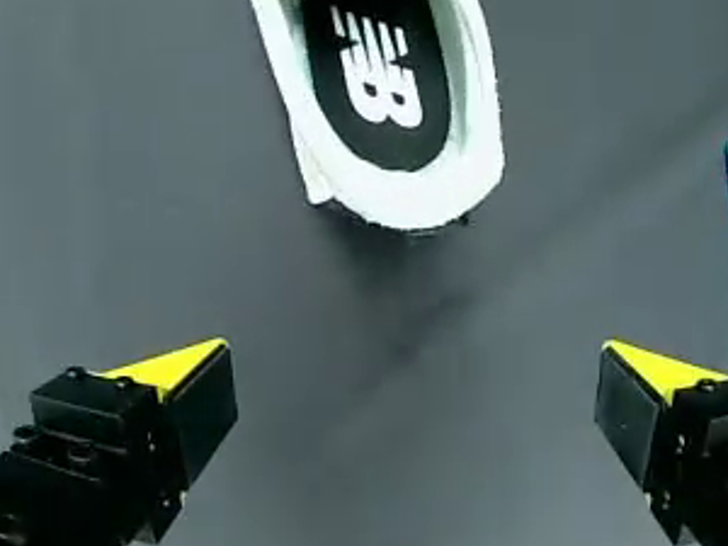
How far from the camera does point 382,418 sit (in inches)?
11.25

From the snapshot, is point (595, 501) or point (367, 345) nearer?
point (367, 345)

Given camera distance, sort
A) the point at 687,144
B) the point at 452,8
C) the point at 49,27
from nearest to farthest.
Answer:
the point at 452,8 → the point at 49,27 → the point at 687,144

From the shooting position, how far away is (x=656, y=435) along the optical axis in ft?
0.266

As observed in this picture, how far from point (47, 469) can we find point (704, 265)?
0.338m

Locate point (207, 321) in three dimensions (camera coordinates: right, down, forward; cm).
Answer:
(-8.5, 2.9, 26.9)

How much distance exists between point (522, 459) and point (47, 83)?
0.359m

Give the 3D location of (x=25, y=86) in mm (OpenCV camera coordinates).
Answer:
(-201, -94, 235)

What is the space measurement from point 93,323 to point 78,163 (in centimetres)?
9.1

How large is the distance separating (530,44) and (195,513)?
0.352m

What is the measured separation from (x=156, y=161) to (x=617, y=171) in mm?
252

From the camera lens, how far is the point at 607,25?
0.238 m

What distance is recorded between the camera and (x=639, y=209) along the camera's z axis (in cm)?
26.3

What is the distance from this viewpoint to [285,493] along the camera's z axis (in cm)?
29.7

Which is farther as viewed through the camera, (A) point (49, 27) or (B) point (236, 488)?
(B) point (236, 488)

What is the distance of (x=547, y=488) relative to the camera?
1.001 feet

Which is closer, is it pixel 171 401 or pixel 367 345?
pixel 171 401

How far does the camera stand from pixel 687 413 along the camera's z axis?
0.071 m

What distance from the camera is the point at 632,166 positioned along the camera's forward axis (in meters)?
0.257

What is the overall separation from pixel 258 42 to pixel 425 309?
0.539 feet

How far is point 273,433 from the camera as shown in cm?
28.6

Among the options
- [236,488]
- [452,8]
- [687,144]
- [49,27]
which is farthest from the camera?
[236,488]

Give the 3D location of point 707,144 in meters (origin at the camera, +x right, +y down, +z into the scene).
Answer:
(0.211, -0.070, 0.256)
